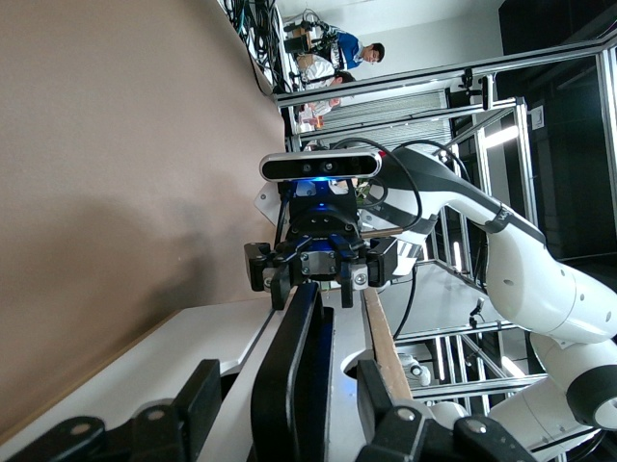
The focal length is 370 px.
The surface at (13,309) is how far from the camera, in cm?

about 20.6 cm

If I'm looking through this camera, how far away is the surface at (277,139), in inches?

about 49.7 in

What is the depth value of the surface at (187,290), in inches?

about 16.7 in

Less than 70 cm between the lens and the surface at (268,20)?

no

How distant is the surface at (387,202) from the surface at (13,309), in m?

about 0.389 m

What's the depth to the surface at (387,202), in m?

about 0.480 m

